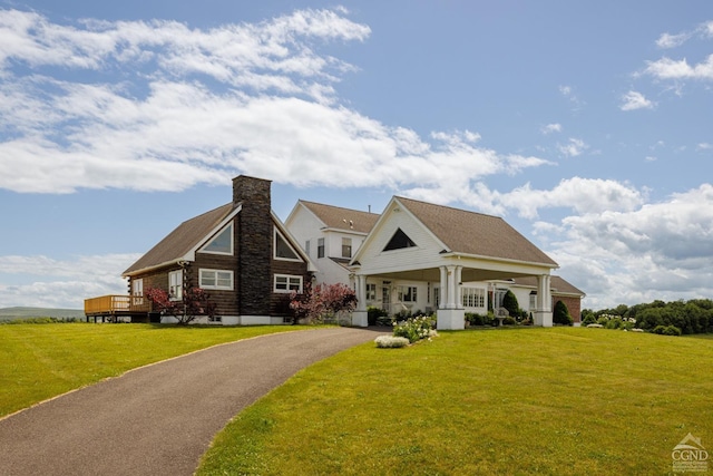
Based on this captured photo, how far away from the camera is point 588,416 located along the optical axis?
13.3 metres

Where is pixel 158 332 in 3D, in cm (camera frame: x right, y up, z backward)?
(-949, -454, -2962)

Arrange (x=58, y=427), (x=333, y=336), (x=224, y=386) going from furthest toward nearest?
1. (x=333, y=336)
2. (x=224, y=386)
3. (x=58, y=427)

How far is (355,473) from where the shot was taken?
36.8 feet

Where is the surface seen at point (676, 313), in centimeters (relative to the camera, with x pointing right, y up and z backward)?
(3004, -710, -5791)

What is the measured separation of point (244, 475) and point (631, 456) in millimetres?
7016

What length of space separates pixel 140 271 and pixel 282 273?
451 inches

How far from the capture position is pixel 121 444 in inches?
491

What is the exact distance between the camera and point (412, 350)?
2258 centimetres

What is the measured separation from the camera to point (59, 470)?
11258mm

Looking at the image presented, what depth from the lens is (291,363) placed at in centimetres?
2003

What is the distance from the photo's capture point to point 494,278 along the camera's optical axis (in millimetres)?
38219

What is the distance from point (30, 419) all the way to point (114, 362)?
6225 mm

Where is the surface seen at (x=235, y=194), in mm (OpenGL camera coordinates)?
(-7696, 2766, -39312)

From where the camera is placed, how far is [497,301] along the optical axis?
49.3 m

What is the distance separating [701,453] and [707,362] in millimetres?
11763

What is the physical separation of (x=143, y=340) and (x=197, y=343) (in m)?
2.87

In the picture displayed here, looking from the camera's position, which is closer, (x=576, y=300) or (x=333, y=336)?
(x=333, y=336)

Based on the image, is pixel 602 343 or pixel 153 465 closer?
pixel 153 465

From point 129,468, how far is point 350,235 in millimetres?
36136

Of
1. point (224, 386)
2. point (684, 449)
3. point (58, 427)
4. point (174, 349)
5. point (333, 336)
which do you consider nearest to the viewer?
point (684, 449)

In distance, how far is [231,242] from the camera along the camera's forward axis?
38188 mm

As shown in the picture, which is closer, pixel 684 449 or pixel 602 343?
pixel 684 449
